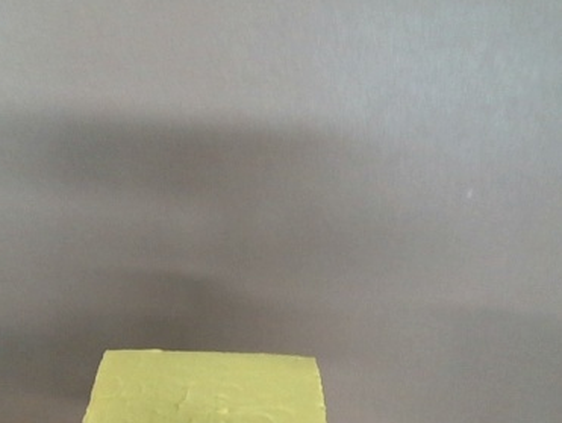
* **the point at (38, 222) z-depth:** 12 inches
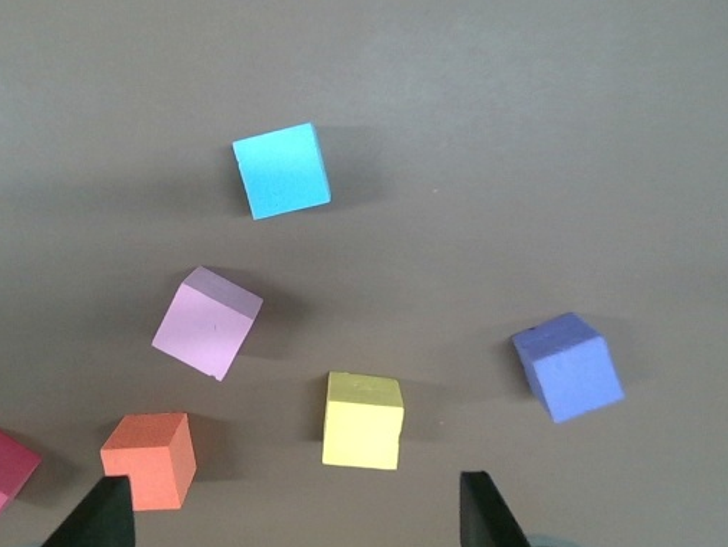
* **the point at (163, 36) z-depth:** 17 inches
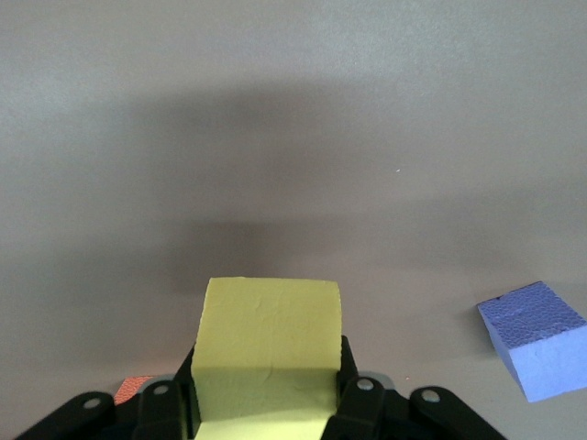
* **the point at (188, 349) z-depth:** 14 inches
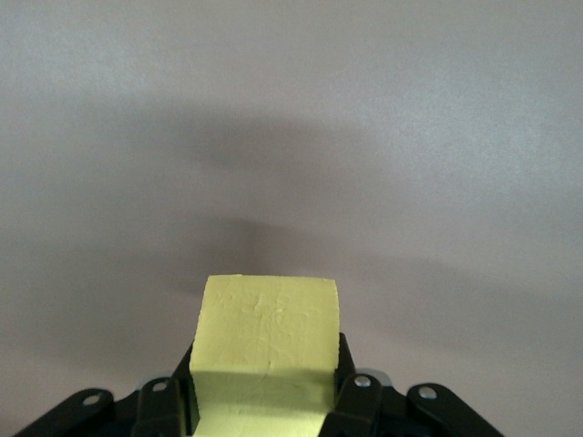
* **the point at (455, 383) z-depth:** 12 inches
